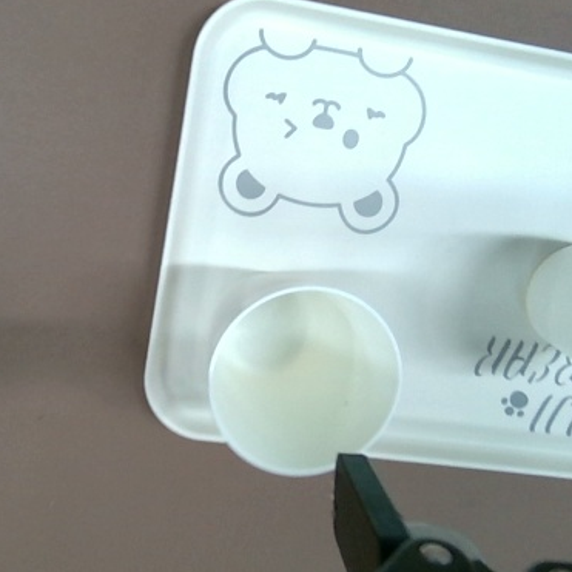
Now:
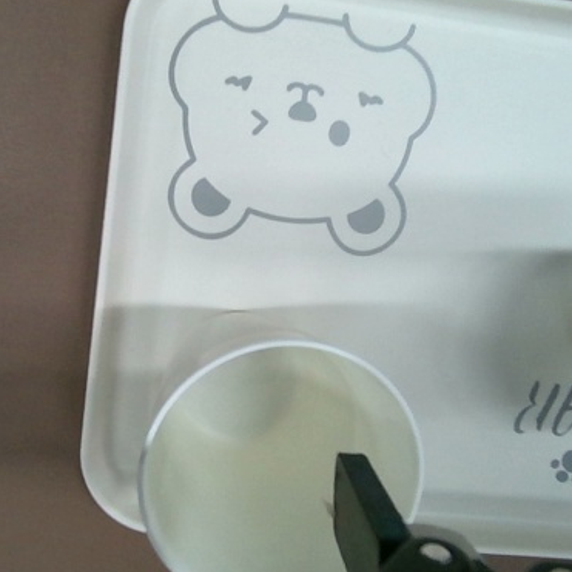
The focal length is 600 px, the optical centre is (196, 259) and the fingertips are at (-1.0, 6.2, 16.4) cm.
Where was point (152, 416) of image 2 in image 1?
[200, 351]
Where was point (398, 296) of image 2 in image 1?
[390, 266]
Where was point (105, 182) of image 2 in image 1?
[174, 170]
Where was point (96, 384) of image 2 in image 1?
[159, 323]
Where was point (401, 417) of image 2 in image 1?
[390, 354]
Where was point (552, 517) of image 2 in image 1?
[498, 441]
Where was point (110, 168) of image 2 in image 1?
[178, 159]
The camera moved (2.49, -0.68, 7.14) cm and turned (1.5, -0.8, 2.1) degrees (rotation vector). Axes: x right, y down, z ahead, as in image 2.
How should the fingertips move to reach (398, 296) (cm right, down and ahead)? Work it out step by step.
In image 1: (390, 266)
Lens distortion: small
Without the rotation = (390, 266) rotated by (-1.5, 0.8, -2.1) degrees = (400, 274)
Shift in y = 274 - 296 = -22 px
Pixels from centre = 274 - 259 = 15 px
Depth = (focal length * move down - pixels from centre * move ahead) / shift = (600 * (-0.68) - 15 * 7.14) / (-22) = (-408 - 107.1) / (-22) = -515.1 / (-22) = 23.4 cm
Right of the camera = (x - centre x) * depth / focal length = (398 - 196) * 23.4 / 600 = 7.9 cm
Down from the camera = (y - centre y) * depth / focal length = (296 - 259) * 23.4 / 600 = 1.4 cm
Offset = (right, down, depth) - fingertips = (7.9, 1.4, 23.4) - (-1.0, 6.2, 16.4) = (8.9, -4.8, 7.0) cm
Would closing now pinch that exact spot? no
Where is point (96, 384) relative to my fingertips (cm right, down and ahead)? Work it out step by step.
In image 1: (159, 323)
Lens distortion: small
Without the rotation = (159, 323) rotated by (-1.5, 0.8, -2.1) degrees = (170, 340)
Shift in x = 170 - 96 = 74 px
Pixels from centre = 170 - 196 = -26 px
Depth = (focal length * move right - pixels from centre * move ahead) / shift = (600 * 2.49 - (-26) * 7.14) / 74 = (1494 - (-185.64)) / 74 = 1679.64 / 74 = 22.7 cm
Right of the camera = (x - centre x) * depth / focal length = (96 - 196) * 22.7 / 600 = -3.8 cm
Down from the camera = (y - centre y) * depth / focal length = (384 - 259) * 22.7 / 600 = 4.7 cm
Offset = (right, down, depth) - fingertips = (-3.8, 4.7, 22.7) - (-1.0, 6.2, 16.4) = (-2.8, -1.5, 6.3) cm
Would closing now pinch that exact spot? no
